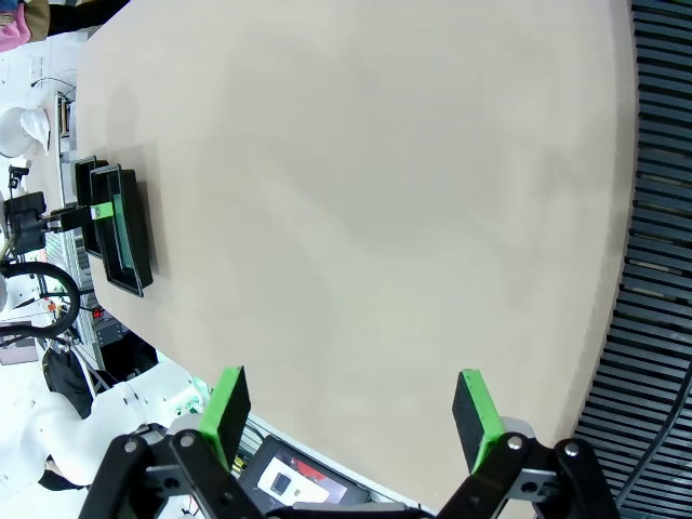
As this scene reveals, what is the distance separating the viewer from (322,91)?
0.948ft

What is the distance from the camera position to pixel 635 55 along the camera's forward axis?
0.463 feet

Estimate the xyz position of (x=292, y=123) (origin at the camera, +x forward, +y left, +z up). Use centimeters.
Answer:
(31.5, 4.5, 12.7)

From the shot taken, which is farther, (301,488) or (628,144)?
(301,488)

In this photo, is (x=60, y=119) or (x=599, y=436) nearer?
(x=599, y=436)

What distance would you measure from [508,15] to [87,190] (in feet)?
2.501

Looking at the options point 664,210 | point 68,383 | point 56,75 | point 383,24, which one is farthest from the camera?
point 56,75

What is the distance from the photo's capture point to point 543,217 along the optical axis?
0.218 m

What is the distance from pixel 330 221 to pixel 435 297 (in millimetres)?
107

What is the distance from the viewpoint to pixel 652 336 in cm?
17.2

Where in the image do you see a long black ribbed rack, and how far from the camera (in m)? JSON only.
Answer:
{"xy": [660, 216], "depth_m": 0.156}

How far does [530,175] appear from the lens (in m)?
0.216

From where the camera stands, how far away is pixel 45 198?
149.5 centimetres

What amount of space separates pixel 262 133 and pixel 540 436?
35.2 cm

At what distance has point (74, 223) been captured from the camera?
46.5cm

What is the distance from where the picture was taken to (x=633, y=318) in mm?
180

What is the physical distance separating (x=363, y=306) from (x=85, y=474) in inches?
27.35

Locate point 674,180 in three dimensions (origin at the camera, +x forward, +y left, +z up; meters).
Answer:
(0.147, -0.175, 0.048)
